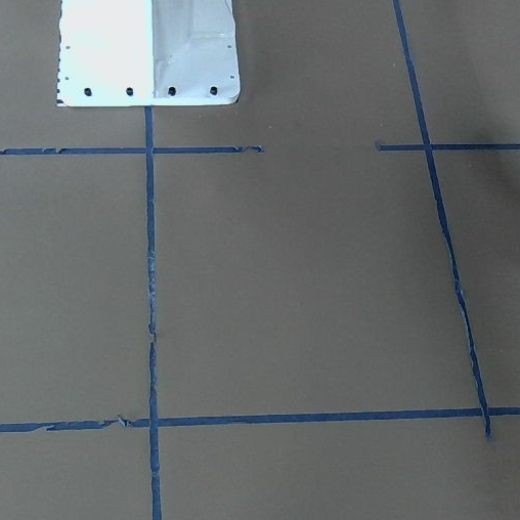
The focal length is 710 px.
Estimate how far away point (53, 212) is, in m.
0.952
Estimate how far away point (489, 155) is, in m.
1.019
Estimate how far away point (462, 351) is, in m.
0.888
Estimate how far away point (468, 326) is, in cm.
91.2
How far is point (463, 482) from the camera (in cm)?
82.1
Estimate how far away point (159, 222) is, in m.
0.955
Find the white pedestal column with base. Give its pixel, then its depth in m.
(130, 35), 0.995 m
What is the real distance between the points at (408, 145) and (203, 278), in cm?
37.4
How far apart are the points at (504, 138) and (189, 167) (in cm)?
46.3
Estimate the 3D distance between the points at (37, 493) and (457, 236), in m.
0.641
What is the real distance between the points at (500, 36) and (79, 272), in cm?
77.2
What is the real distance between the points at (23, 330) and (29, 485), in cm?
19.5
